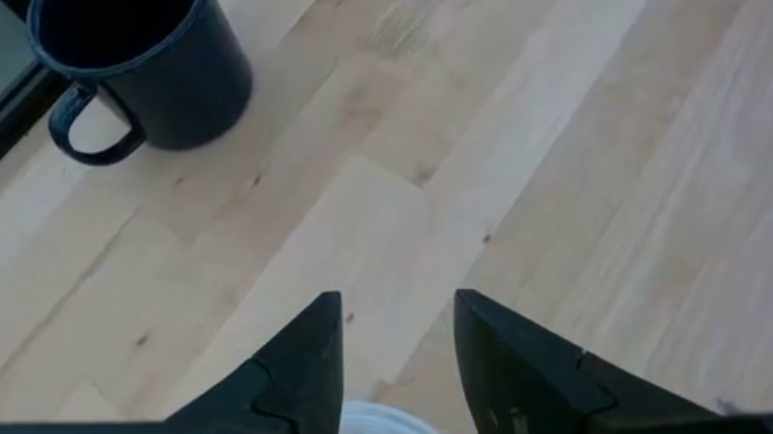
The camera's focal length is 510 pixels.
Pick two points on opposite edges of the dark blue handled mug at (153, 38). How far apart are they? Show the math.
True size ~ 9.6 cm
Edges: (42, 64), (226, 22)
Apparent size = sqrt((226 - 42)**2 + (64 - 22)**2) = 189 px
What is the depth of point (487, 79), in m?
0.32
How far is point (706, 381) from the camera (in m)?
0.24
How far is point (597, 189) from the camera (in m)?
0.28
